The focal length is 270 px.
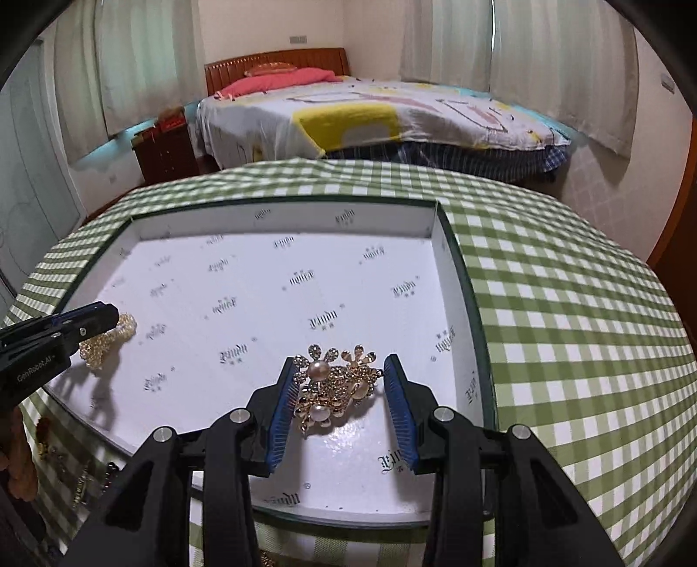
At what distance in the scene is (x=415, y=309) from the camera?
0.167 m

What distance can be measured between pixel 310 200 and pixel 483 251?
0.156 metres

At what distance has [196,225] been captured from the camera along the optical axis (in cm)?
23.4

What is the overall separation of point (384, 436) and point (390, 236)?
15.9 cm

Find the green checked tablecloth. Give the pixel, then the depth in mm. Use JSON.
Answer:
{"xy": [566, 305], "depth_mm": 163}

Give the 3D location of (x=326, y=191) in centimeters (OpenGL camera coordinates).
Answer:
(-1.4, 10.9, -25.7)

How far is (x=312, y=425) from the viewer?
0.399ft

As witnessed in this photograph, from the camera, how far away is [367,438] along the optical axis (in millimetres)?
116

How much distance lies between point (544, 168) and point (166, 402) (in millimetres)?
1436

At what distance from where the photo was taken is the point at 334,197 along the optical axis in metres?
0.209

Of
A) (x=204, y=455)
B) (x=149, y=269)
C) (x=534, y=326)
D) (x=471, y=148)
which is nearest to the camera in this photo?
(x=204, y=455)

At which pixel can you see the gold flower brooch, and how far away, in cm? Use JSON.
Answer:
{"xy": [333, 388], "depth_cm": 11.8}

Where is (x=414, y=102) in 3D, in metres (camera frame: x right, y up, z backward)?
(0.201, 0.529, -0.555)

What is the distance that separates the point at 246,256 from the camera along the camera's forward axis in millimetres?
211

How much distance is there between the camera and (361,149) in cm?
45.4

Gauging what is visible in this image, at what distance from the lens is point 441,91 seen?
3.441 feet

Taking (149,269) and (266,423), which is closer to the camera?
(266,423)

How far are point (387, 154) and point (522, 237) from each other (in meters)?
0.361

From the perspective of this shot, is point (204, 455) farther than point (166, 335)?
No
